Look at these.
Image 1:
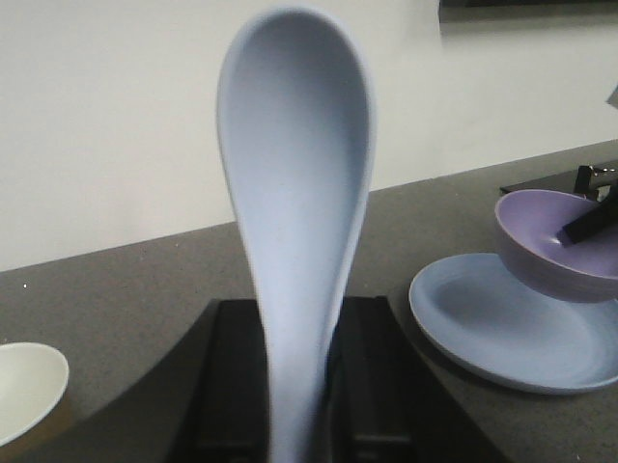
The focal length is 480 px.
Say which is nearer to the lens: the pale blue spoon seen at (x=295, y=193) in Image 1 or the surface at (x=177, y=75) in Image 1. The pale blue spoon seen at (x=295, y=193) in Image 1
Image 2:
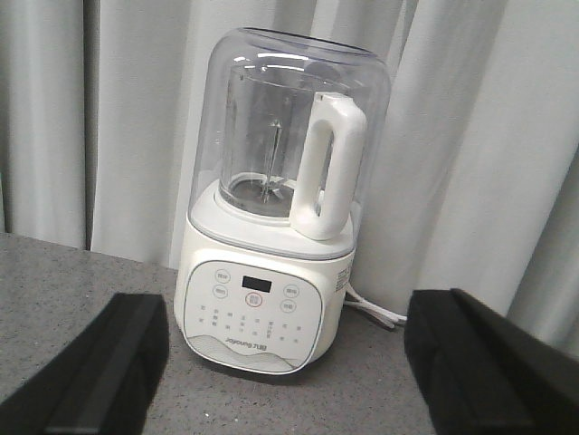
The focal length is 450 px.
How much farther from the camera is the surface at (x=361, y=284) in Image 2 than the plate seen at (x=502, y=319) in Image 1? 14.8 centimetres
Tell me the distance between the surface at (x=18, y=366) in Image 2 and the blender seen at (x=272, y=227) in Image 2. ~30.8 centimetres
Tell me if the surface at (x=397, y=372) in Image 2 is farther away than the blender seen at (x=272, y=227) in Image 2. Yes
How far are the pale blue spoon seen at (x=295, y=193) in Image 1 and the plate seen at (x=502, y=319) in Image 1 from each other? ~48.5 centimetres
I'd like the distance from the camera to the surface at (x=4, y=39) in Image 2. ~62.1 centimetres
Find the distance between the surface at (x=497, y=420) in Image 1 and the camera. ~41.4 centimetres
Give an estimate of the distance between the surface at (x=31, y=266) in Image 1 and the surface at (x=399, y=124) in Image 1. ~61.1 centimetres
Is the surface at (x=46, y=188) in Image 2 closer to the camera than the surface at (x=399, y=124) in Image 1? Yes
